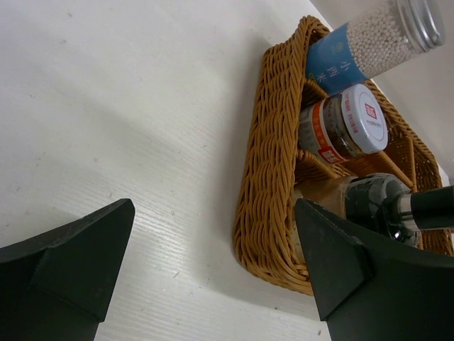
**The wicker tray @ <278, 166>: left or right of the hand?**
Right

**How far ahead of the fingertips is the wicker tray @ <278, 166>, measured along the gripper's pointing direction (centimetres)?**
6.4 cm

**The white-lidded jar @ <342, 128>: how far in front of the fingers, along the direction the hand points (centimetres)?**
9.3 cm

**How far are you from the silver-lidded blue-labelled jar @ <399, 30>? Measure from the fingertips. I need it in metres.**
0.216 m

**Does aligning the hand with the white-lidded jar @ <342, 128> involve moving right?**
Yep

